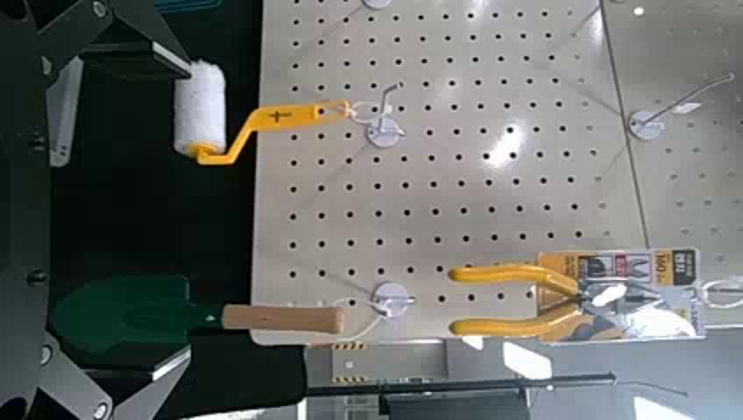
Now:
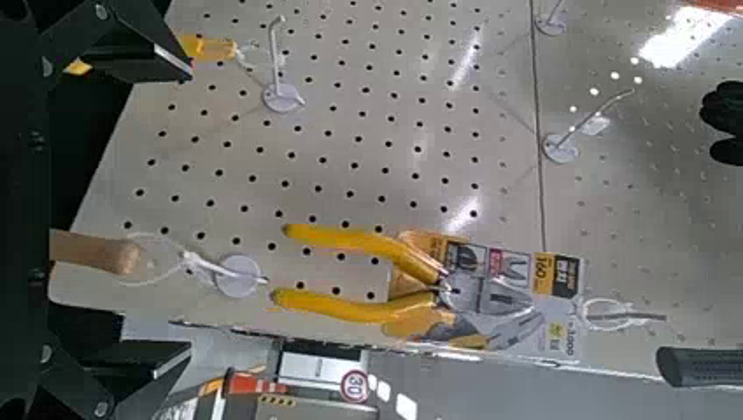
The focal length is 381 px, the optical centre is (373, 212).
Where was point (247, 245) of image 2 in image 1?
[391, 273]
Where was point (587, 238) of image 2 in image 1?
[683, 208]
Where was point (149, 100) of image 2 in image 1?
[274, 162]
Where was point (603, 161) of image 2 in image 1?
[691, 129]
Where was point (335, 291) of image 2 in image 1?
[470, 298]
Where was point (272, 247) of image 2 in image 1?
[411, 270]
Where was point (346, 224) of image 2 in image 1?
[466, 239]
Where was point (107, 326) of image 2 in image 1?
[295, 353]
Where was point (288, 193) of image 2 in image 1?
[411, 220]
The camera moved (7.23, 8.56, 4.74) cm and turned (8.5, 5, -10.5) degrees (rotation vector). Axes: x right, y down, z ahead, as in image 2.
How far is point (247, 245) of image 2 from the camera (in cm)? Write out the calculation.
In image 1: (391, 273)
Lens distortion: small
Without the rotation = (391, 273) rotated by (-8.5, -5, 10.5) degrees = (341, 332)
Disparity in x = 341 - 247 = 94 px
Pixels from centre = 341 - 373 = -32 px
Depth = (focal length · move right - pixels from centre · move ahead) / disparity = (381 · 7.23 - (-32) · 4.74) / 94 = (2754.63 - (-151.68)) / 94 = 2906.31 / 94 = 30.9 cm
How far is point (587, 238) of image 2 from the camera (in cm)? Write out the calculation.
In image 1: (683, 208)
Lens distortion: small
Without the rotation = (683, 208) rotated by (-8.5, -5, 10.5) degrees = (628, 314)
Disparity in y = 314 - 238 = 76 px
Pixels from centre = 314 - 212 = 102 px
Depth = (focal length · move down - pixels from centre · move ahead) / disparity = (381 · 8.56 - 102 · 4.74) / 76 = (3261.36 - 483.48) / 76 = 2777.88 / 76 = 36.6 cm
